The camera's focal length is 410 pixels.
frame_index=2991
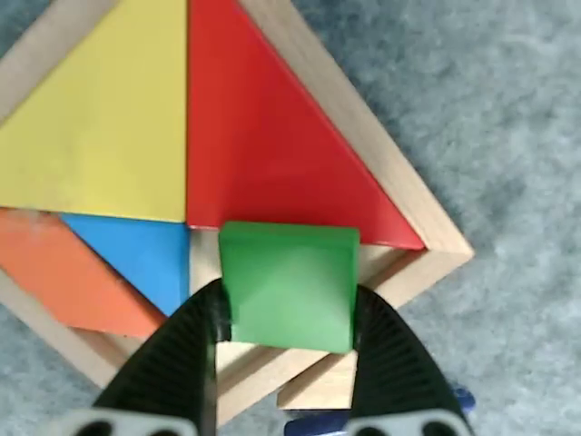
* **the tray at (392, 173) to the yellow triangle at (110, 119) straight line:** 3.0in
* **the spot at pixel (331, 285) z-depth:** 4.2in
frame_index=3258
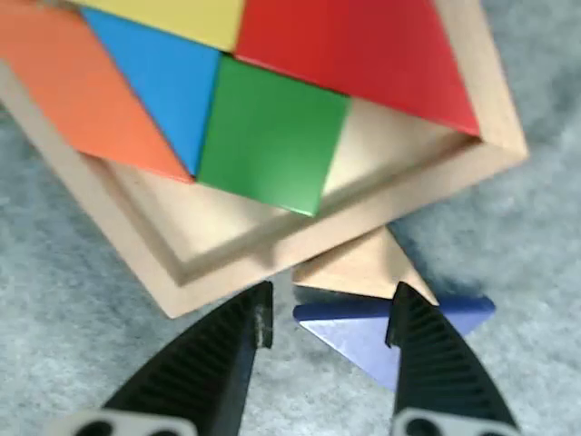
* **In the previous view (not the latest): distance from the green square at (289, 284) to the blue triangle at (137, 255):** 1.8in
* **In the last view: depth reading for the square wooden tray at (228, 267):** 5.1in
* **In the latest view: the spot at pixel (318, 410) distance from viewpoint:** 6.4in
